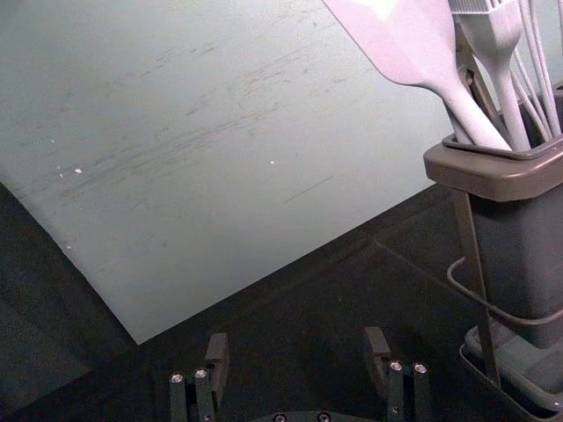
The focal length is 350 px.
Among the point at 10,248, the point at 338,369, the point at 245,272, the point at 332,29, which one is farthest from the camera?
the point at 245,272

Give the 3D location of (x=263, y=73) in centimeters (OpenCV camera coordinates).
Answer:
(-3.6, -24.7, 64.6)

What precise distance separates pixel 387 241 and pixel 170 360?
0.931 ft

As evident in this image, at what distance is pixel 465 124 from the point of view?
0.512 ft

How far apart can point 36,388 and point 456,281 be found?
653 mm

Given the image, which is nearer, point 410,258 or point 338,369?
point 338,369

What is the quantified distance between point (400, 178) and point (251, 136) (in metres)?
0.38

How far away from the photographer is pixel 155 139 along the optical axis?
2.033 ft

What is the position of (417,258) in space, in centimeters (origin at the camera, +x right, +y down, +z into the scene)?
(14.3, 5.6, 36.7)

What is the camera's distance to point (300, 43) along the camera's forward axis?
0.65 m

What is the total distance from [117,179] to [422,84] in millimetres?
590

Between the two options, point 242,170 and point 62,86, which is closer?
point 62,86

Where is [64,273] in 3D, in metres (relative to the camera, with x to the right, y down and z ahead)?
(-0.375, 0.117, 0.590)

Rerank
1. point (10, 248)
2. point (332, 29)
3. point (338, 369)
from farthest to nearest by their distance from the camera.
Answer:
point (332, 29) > point (10, 248) > point (338, 369)

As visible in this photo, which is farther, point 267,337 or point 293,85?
point 293,85

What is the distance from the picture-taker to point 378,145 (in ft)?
2.54

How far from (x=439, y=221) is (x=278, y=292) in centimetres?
20.8

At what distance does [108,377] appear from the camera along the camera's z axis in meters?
0.39

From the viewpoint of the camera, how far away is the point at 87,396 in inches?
14.61

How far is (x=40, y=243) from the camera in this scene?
56.9 cm

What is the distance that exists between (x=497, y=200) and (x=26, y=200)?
686mm

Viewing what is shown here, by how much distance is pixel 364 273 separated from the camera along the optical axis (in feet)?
1.24

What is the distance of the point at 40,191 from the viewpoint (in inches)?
23.06
